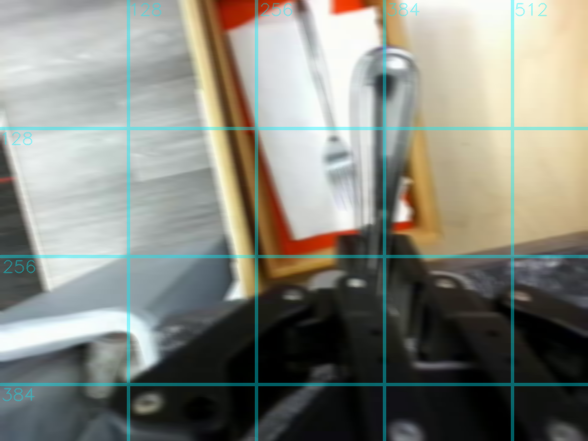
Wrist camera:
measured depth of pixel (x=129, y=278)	73.9 centimeters
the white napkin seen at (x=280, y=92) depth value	40.6 centimeters
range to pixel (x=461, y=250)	44.9 centimeters
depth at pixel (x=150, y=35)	110.0 centimeters
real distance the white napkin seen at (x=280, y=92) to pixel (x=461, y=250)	23.5 centimeters
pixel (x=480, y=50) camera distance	42.5 centimeters
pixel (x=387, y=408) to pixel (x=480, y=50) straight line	43.2 centimeters
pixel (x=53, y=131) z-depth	113.7 centimeters
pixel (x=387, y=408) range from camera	7.3 centimeters
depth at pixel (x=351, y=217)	42.4 centimeters
